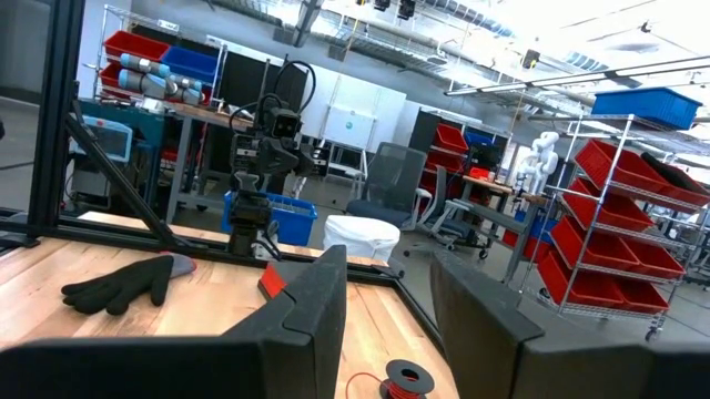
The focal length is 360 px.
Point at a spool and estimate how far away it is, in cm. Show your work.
Position in the image: (411, 377)
Edge pixels: (386, 379), (433, 379)
Size in the image = 433 - 386 = 47 px
True size ~ 6.2 cm
Depth = focal length * true size / size in the image = 360 * 6.2 / 47 = 47.5 cm
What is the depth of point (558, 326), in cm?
6.3
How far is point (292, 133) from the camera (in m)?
0.66
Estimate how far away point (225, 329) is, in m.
0.53
